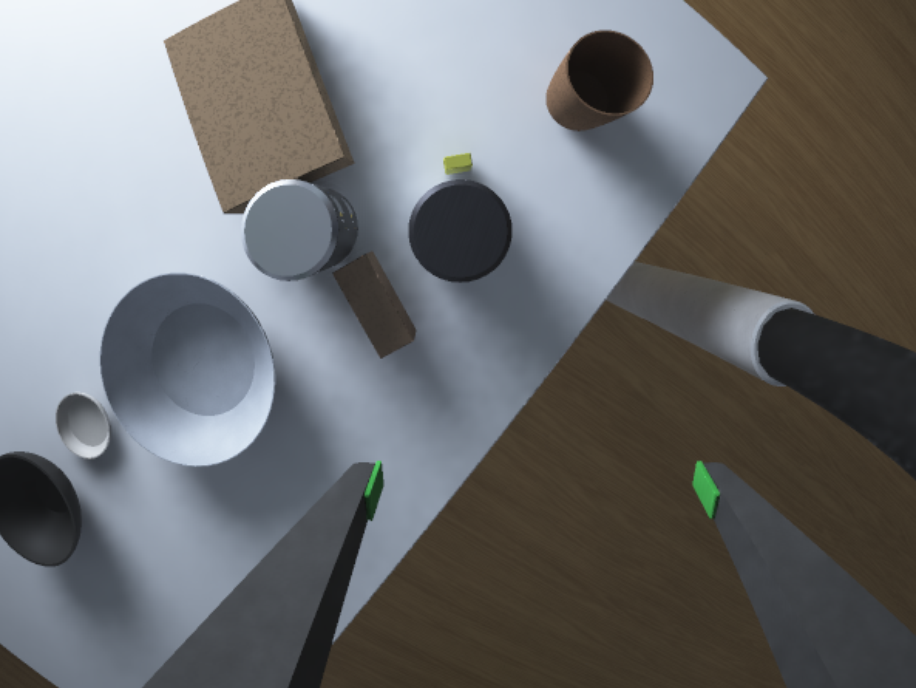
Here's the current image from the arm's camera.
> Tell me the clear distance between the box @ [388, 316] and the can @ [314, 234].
~0.005 m.
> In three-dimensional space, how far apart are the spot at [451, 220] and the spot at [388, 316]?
~0.109 m.
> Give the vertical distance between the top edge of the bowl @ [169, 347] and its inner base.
~0.048 m.
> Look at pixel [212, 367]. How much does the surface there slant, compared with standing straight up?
~90°.
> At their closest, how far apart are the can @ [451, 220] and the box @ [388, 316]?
~0.037 m.
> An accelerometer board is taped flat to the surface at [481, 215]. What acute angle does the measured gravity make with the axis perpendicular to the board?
~0°.
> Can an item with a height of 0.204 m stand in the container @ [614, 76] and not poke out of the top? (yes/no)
No.
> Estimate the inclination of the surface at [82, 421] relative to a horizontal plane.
~0°.
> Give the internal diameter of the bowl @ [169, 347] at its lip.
~0.175 m.
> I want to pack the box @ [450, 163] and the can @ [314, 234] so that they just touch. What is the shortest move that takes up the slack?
~0.086 m.
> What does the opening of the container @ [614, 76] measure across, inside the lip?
~0.064 m.
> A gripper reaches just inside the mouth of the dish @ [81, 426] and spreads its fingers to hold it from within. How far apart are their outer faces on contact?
~0.070 m.
